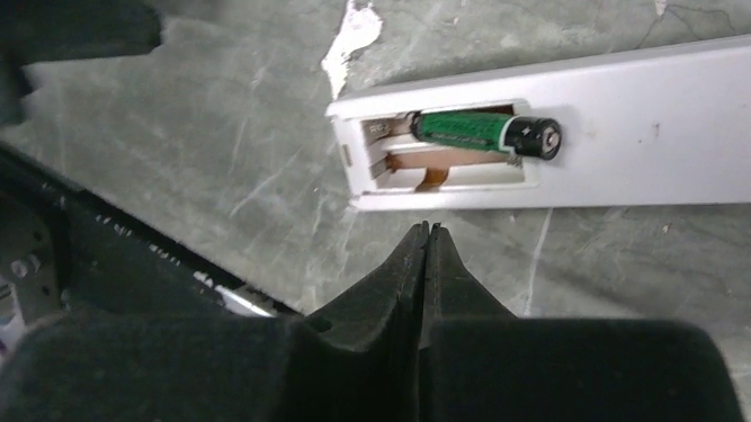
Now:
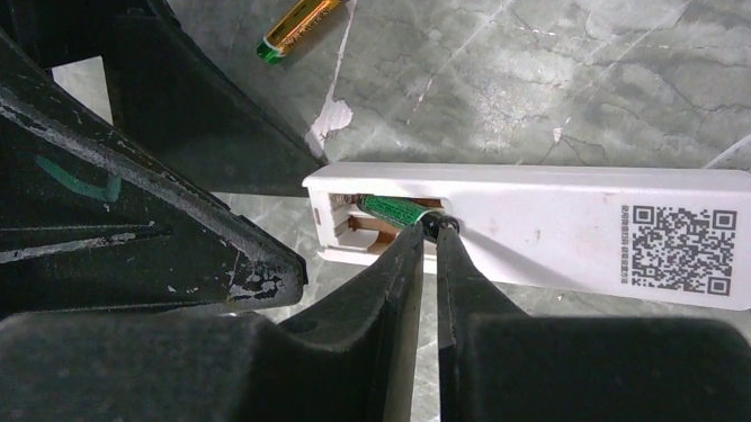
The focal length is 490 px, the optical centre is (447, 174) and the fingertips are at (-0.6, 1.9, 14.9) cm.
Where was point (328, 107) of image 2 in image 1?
[349, 19]
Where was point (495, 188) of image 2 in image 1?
[597, 74]
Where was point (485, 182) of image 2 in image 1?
[581, 69]
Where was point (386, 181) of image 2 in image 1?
[443, 90]
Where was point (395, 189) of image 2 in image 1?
[452, 98]
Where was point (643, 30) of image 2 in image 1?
out of view
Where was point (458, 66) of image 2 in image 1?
out of view
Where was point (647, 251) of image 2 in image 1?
out of view
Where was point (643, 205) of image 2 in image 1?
out of view
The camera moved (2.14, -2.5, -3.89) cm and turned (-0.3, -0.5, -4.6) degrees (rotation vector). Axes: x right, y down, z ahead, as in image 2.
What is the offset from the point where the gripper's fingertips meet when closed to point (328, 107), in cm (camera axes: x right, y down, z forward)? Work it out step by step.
In image 1: (349, 19)
Lens distortion: small
Without the rotation = (349, 19) rotated by (0.3, 0.5, 4.6) degrees = (366, 9)
Shift in y = 9 - 107 = -98 px
Pixels from centre = 9 - 174 = -165 px
Depth = (focal length · move down - pixels from centre · move ahead) / shift = (490 · (-2.5) - (-165) · (-3.89)) / (-98) = (-1225 - 641.85) / (-98) = -1866.85 / (-98) = 19.0 cm
Right of the camera = (x - centre x) · depth / focal length = (328 - 447) · 19.0 / 490 = -4.6 cm
Down from the camera = (y - centre y) · depth / focal length = (107 - 174) · 19.0 / 490 = -2.6 cm
Offset = (right, down, depth) - fingertips = (-4.6, -2.6, 19.0) - (-0.6, 1.9, 14.9) = (-4.0, -4.5, 4.1) cm
Would closing now pinch that exact spot? no
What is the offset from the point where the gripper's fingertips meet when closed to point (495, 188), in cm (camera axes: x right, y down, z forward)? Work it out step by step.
In image 1: (597, 74)
Lens distortion: small
Without the rotation = (597, 74) rotated by (0.3, 0.5, 4.6) degrees = (610, 84)
Shift in x = 610 - 495 = 115 px
Pixels from centre = 610 - 447 = 163 px
Depth = (focal length · move right - pixels from centre · move ahead) / shift = (490 · 2.14 - 163 · (-3.89)) / 115 = (1048.6 - (-634.07)) / 115 = 1682.67 / 115 = 14.6 cm
Right of the camera = (x - centre x) · depth / focal length = (495 - 447) · 14.6 / 490 = 1.4 cm
Down from the camera = (y - centre y) · depth / focal length = (188 - 174) · 14.6 / 490 = 0.4 cm
Offset = (right, down, depth) - fingertips = (1.4, 0.4, 14.6) - (-0.6, 1.9, 14.9) = (2.0, -1.5, -0.3) cm
Would closing now pinch that exact spot? maybe
